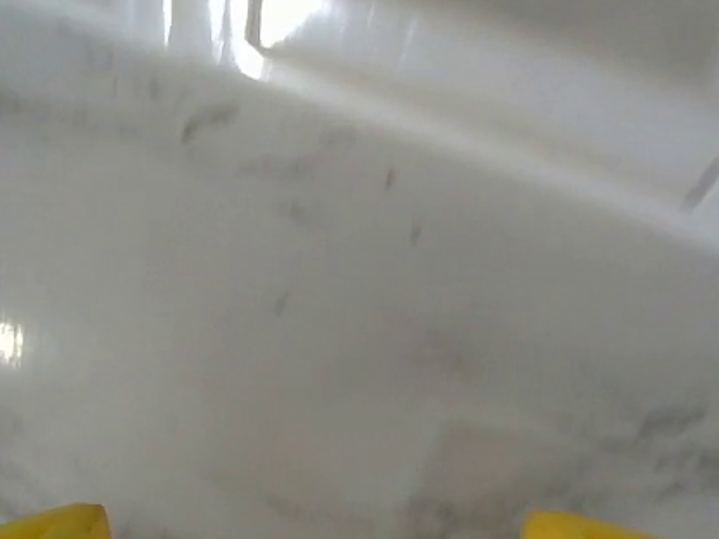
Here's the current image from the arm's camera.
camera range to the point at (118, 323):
6.6 inches
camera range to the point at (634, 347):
6.3 inches
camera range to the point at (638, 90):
4.8 inches
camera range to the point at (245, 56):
5.4 inches
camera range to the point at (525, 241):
6.5 inches
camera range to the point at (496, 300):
6.4 inches
